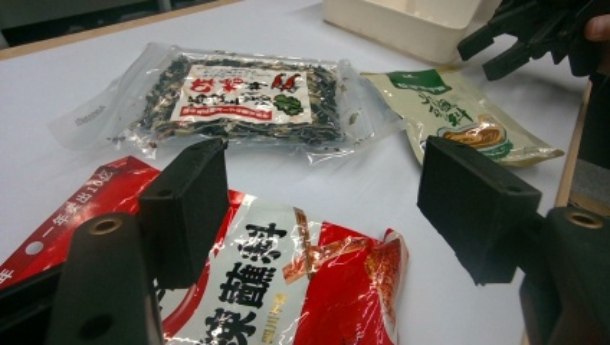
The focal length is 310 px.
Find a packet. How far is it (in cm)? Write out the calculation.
Position in the image: (192, 95)
Endpoints: (99, 95), (397, 123)
Size in pixels = √((397 − 99)² + (123 − 95)²) = 299 px
True size ≈ 27.2 cm
Distance = focal length × true size ÷ size in pixels = 310 × 27.2 ÷ 299 = 28.2 cm
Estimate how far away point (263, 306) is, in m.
0.162
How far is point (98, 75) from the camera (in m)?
0.323
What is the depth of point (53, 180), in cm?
21.9
